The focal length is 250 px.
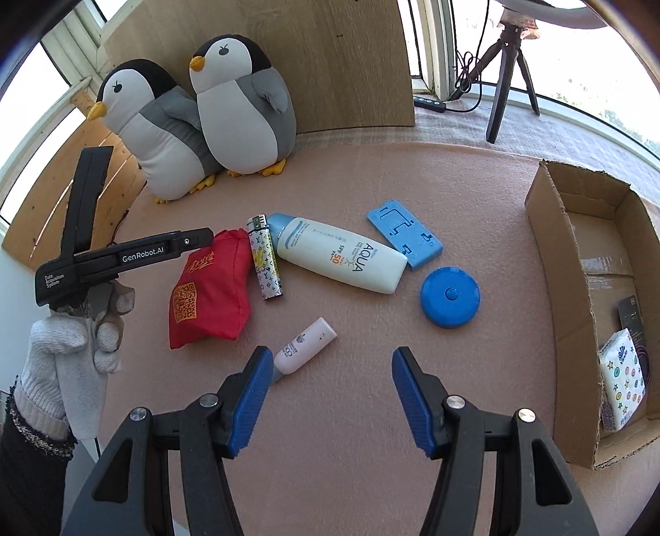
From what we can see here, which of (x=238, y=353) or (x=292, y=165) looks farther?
(x=292, y=165)

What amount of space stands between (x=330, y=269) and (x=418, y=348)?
0.314 feet

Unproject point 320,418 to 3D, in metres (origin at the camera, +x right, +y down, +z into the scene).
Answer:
(-0.009, 0.105, 0.183)

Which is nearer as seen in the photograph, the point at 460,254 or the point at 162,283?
the point at 460,254

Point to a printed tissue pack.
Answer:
[621,383]

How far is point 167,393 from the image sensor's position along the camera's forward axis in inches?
8.90

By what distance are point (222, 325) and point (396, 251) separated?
161mm

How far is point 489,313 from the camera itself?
0.180m

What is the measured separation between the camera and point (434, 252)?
208 millimetres

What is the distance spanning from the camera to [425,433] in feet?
0.225

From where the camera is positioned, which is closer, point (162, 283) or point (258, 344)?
point (258, 344)

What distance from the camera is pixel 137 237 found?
1.238 ft

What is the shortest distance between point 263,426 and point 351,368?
0.304 feet

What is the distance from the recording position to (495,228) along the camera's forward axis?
20.8 centimetres

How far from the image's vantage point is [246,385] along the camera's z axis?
8.8 cm

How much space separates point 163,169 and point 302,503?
0.465 metres

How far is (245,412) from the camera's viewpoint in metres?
0.079

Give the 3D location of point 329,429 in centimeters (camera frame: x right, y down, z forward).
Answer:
(-0.2, 11.3, 17.7)
